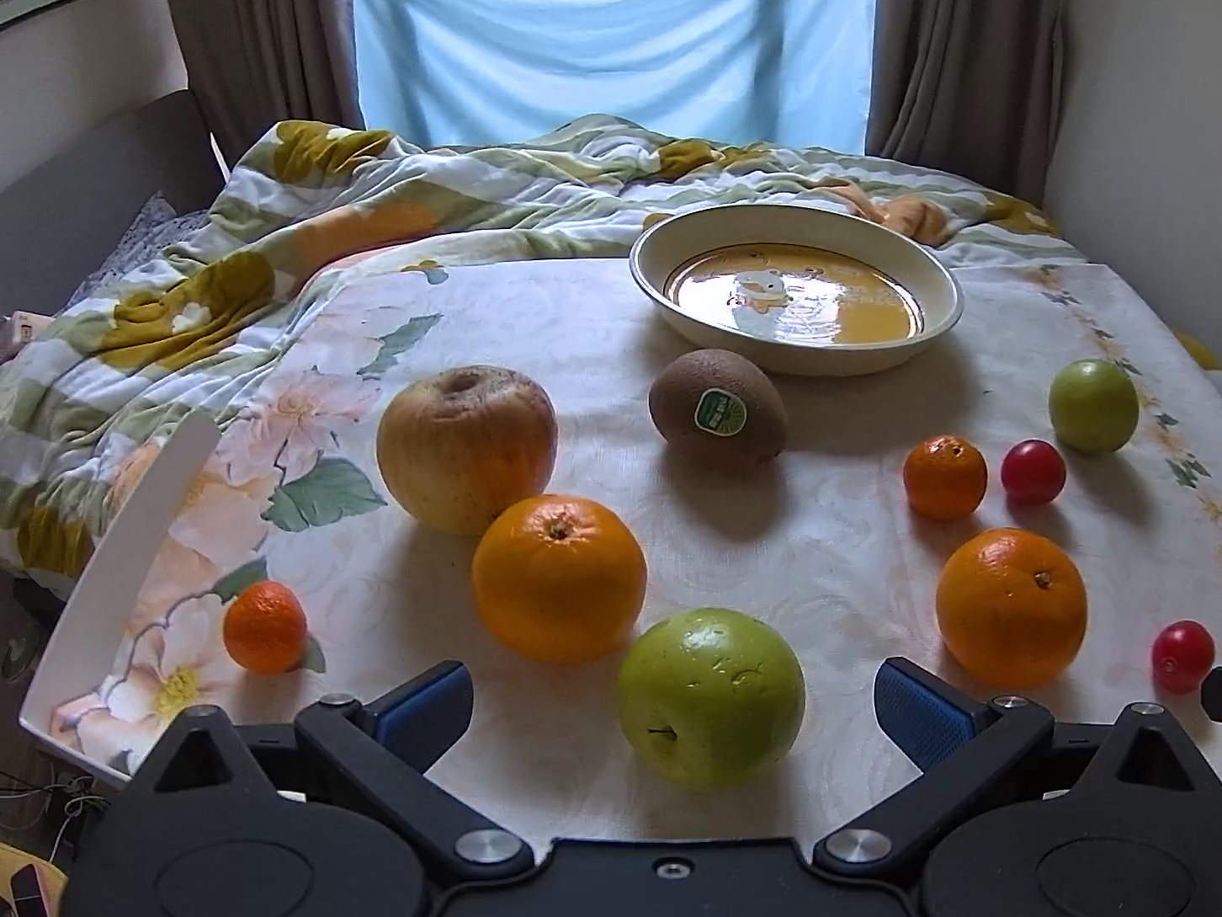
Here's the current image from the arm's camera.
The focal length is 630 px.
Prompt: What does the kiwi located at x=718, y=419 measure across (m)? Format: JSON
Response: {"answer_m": 0.057}

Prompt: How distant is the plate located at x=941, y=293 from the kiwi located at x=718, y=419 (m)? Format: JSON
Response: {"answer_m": 0.198}

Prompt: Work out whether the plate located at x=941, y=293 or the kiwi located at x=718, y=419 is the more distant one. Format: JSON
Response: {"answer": "plate"}

